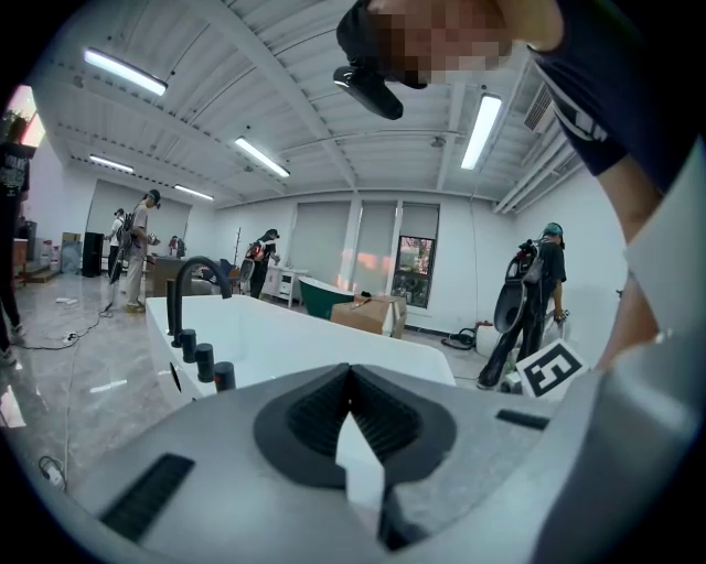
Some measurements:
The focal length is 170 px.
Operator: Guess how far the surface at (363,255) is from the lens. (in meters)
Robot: Somewhere near 3.54 metres.
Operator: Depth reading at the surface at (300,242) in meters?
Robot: It's about 3.98 metres away.
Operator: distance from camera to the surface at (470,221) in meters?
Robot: Close to 2.72 metres.
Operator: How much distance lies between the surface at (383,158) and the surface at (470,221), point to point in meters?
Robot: Estimated: 2.02 metres.
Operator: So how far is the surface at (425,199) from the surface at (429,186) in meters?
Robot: About 0.31 metres, straight-line.
